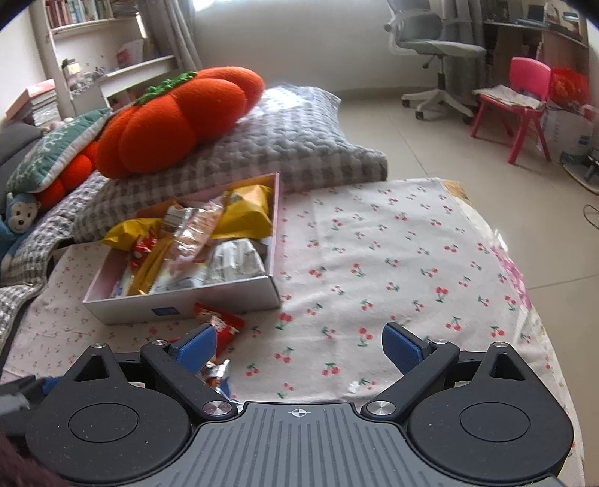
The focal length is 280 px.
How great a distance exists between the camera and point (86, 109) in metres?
1.023

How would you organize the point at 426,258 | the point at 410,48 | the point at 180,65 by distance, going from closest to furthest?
1. the point at 426,258
2. the point at 410,48
3. the point at 180,65

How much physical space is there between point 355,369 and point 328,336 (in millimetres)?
40

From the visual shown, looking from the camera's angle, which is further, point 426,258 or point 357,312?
point 426,258

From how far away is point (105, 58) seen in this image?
1.275 m

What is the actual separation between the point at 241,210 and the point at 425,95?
1789 mm

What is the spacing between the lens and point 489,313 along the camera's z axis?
0.702ft

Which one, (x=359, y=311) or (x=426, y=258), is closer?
(x=359, y=311)

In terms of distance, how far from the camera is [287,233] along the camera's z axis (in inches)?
13.95

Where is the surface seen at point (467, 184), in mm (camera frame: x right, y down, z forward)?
(644, -285, 909)

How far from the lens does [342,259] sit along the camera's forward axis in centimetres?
30.4

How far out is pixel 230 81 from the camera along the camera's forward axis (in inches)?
16.83

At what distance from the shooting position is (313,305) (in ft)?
0.875

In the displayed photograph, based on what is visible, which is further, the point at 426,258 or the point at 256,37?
the point at 256,37

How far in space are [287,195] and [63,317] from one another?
42.7cm

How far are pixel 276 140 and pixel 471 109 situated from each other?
5.458 ft

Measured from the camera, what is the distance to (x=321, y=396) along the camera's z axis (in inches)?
7.87

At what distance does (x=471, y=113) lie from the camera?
1.264m

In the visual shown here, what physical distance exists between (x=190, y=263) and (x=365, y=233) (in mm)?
203

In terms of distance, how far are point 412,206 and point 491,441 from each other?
1.123 ft

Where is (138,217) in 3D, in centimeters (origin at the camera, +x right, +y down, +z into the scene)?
(-27.1, -6.8, 41.0)

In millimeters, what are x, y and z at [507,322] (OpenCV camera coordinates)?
(191, 59, 202)

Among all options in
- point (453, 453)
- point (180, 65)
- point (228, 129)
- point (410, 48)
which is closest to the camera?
point (453, 453)
